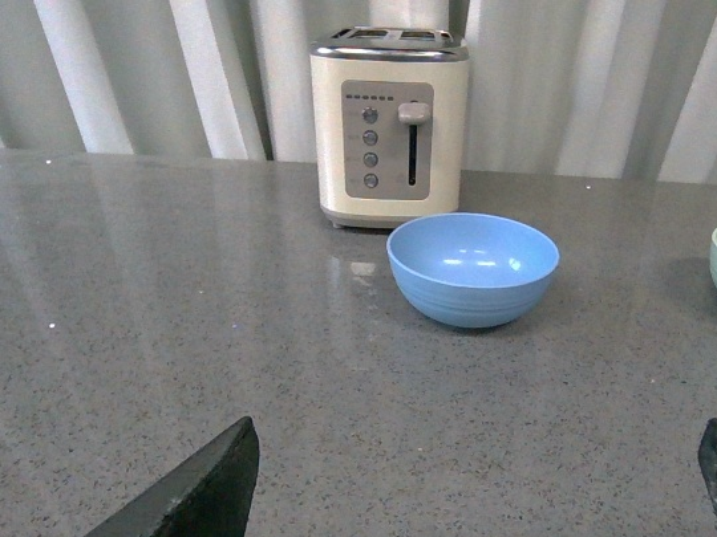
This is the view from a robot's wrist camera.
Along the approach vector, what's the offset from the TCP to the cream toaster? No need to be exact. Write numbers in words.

forty-four centimetres

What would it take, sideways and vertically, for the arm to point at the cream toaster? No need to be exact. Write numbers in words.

four centimetres to the left, then two centimetres up

